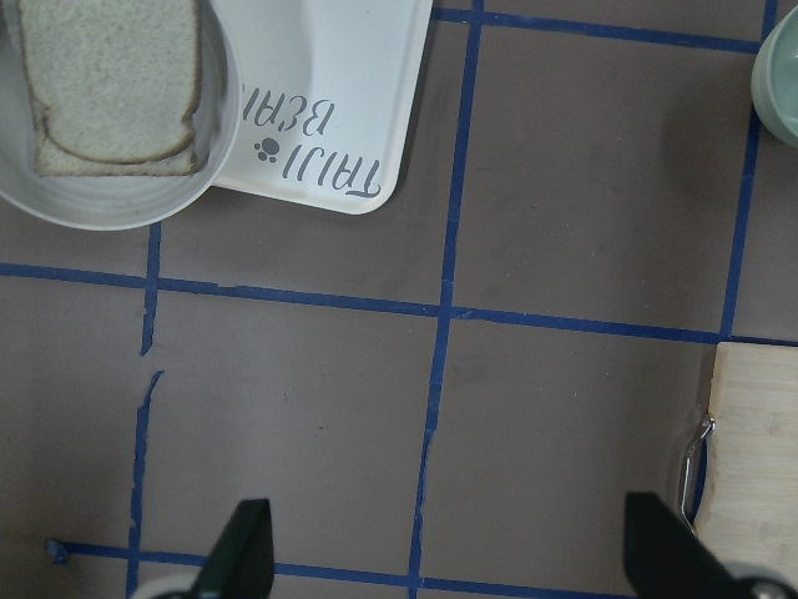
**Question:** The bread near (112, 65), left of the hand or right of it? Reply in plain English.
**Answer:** Relative to the end effector, the bread near (112, 65) falls on the left.

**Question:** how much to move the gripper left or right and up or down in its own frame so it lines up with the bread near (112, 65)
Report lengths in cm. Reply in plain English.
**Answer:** Aligning the claw with the bread near (112, 65) in the tool frame takes 21.0 centimetres to the left and 19.6 centimetres up.

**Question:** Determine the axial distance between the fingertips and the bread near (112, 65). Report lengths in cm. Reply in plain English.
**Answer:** For the fingertips to be even with the bread near (112, 65), the arm must advance 25.2 centimetres.

